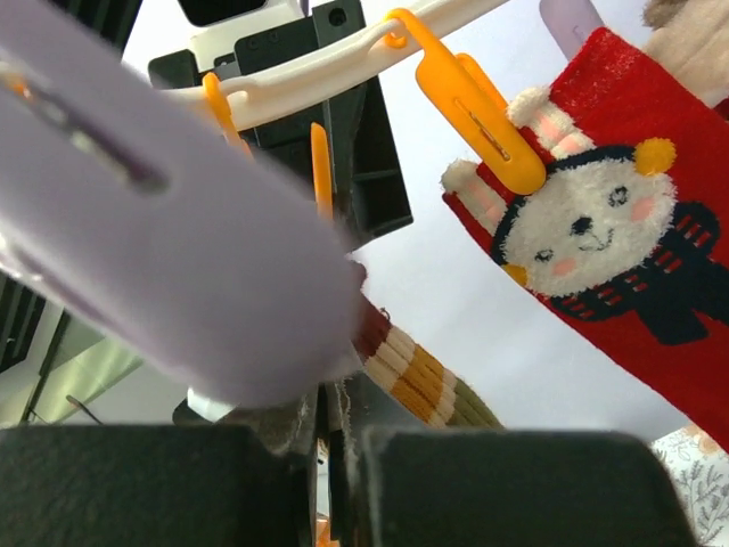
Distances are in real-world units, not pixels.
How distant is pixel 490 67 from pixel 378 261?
0.294 m

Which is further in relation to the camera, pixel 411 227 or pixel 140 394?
pixel 140 394

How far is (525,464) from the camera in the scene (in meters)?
0.033

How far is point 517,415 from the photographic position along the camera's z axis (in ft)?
2.437

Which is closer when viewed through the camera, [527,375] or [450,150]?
[450,150]

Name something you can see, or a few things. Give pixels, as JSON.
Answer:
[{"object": "red bear sock", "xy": [639, 262]}, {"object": "purple clip", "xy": [125, 217]}]

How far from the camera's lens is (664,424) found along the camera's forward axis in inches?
25.01

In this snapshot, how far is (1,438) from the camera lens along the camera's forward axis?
0.106 feet

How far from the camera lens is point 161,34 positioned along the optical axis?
702 mm

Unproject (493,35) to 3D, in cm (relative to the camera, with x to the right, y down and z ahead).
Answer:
(14.2, -26.2, 55.6)

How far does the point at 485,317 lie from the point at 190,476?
69.3 cm

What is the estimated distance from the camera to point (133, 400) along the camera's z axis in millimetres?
2248

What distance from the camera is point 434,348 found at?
75.1 cm

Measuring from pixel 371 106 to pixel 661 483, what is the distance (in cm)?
20.1

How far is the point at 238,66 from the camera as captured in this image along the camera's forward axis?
0.719ft

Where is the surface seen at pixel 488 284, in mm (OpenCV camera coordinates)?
(165, 15, 677)

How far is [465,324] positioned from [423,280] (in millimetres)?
86

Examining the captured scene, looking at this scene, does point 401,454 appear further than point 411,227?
No
